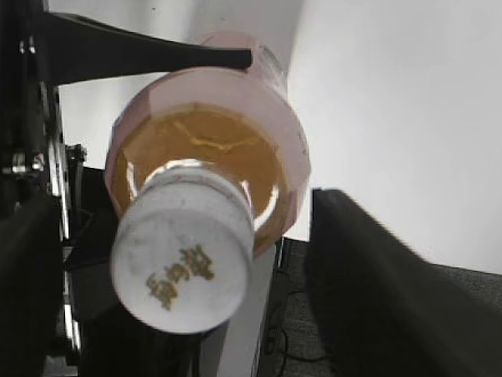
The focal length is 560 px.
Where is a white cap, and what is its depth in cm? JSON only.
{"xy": [183, 247], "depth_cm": 11.4}
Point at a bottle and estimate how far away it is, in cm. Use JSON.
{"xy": [208, 167], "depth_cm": 13.7}
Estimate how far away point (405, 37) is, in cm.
31.1
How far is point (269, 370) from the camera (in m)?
1.05
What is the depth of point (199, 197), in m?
0.12
